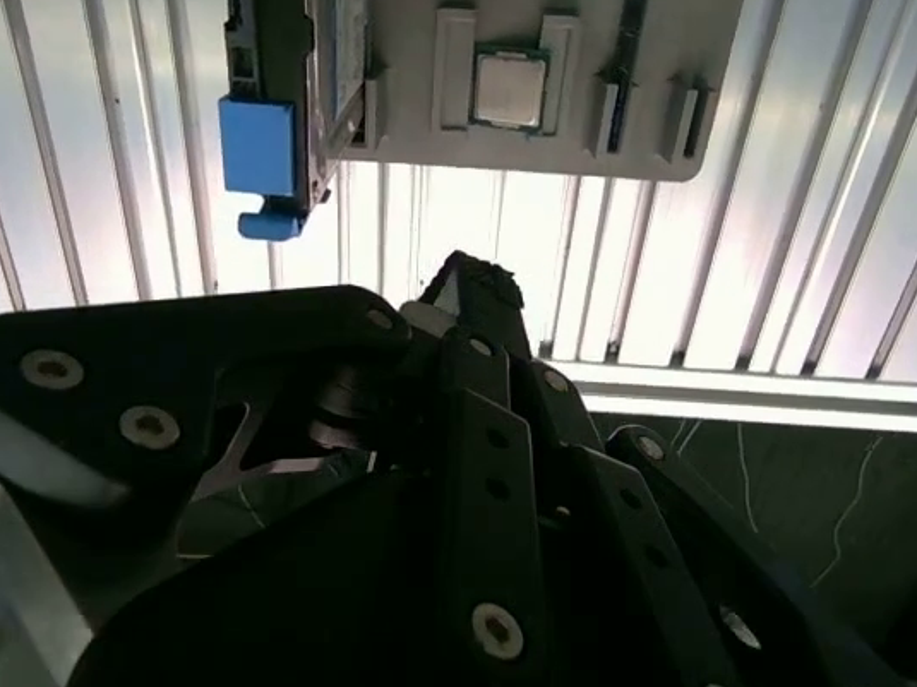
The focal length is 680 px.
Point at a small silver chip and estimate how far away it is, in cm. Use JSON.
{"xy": [508, 76], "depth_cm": 31.5}
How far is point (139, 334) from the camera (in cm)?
8.3
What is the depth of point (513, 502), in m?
0.083
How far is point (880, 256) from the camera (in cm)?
37.1
